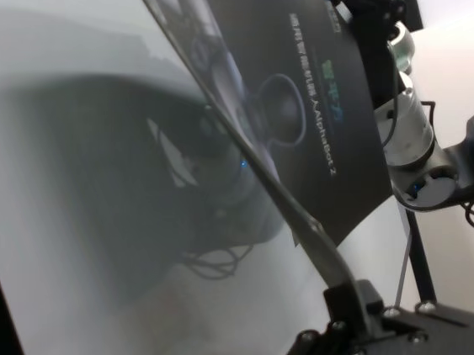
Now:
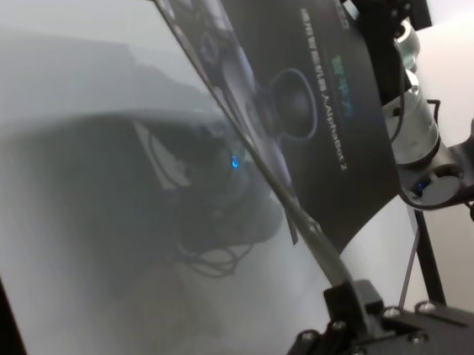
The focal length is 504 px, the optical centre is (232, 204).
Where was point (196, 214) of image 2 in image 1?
[202, 214]
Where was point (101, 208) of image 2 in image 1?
[109, 206]
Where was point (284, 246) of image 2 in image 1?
[284, 247]
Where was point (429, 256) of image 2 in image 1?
[420, 257]
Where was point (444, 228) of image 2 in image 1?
[436, 229]
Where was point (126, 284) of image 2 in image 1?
[133, 286]
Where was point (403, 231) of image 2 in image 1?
[395, 233]
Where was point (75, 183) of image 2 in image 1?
[83, 180]
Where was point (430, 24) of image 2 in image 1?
[422, 27]
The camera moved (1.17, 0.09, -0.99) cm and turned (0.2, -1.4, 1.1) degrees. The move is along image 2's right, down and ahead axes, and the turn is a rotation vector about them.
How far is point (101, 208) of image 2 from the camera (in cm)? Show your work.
In image 1: (109, 206)
Lens distortion: small
With the camera's turn undone = (109, 206) rotated by (-0.2, 1.4, -1.1) degrees = (122, 210)
Disparity in x = 122 - 101 = 21 px
Pixels from centre = 122 - 232 = -110 px
Depth = (focal length · move right - pixels from centre · move ahead) / disparity = (504 · 1.17 - (-110) · (-0.99)) / 21 = (589.68 - 108.9) / 21 = 480.78 / 21 = 22.9 cm
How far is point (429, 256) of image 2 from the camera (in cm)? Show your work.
In image 1: (420, 257)
Lens distortion: small
With the camera's turn undone = (420, 257) rotated by (-0.2, 1.4, -1.1) degrees = (435, 256)
Disparity in x = 435 - 429 = 6 px, too small to triangulate
Depth ≈ 143.7 cm
